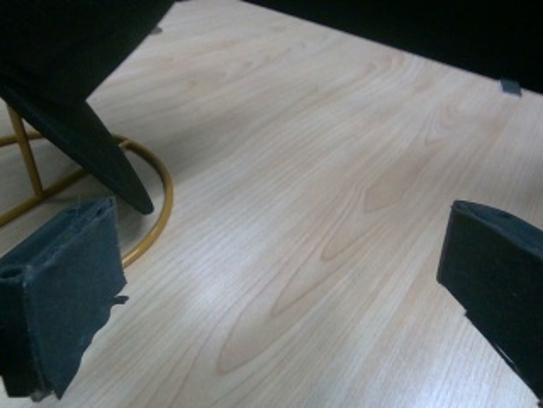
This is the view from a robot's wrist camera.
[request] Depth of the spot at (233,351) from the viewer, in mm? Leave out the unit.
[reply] 166
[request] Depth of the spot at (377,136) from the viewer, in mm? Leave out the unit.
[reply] 340
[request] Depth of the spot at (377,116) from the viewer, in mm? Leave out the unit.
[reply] 373
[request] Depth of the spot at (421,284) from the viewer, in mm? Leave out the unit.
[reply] 213
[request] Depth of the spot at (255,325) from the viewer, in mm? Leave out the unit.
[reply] 178
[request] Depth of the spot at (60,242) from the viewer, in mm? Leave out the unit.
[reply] 68
